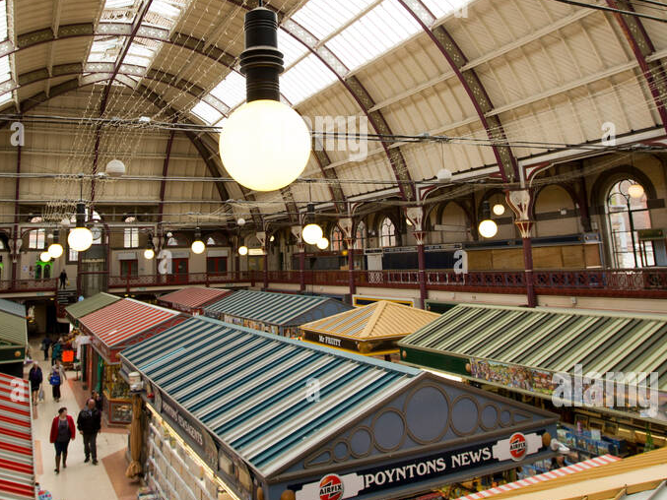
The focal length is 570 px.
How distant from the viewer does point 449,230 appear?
27169 mm

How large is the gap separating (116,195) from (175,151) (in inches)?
192

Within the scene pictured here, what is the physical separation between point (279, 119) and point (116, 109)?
35.4 m

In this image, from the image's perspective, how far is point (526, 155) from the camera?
18.3 m

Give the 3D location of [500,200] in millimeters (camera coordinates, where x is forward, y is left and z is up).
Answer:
(23641, -6860, 2165)

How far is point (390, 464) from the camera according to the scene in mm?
5923

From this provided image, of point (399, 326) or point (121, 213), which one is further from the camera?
point (121, 213)

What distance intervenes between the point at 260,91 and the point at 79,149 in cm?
3590

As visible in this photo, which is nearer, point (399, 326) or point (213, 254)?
point (399, 326)

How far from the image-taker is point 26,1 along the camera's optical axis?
18.5m

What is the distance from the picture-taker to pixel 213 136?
3474 centimetres

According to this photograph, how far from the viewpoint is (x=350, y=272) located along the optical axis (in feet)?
86.3

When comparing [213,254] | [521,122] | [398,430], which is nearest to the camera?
[398,430]

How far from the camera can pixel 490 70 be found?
1851cm

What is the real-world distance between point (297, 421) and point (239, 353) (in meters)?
3.23

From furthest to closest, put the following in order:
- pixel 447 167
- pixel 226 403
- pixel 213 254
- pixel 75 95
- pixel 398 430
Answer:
pixel 213 254 > pixel 75 95 > pixel 447 167 > pixel 226 403 > pixel 398 430

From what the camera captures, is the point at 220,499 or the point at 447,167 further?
the point at 447,167

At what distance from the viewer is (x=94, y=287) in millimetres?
37177

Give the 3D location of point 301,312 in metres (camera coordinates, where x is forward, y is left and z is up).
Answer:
(17.72, 1.00, -1.83)

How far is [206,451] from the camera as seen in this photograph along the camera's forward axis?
6867 mm

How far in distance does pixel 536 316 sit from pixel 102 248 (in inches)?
1252

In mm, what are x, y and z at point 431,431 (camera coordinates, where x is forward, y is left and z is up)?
(6140, -988, -1827)

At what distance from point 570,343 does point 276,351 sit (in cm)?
674
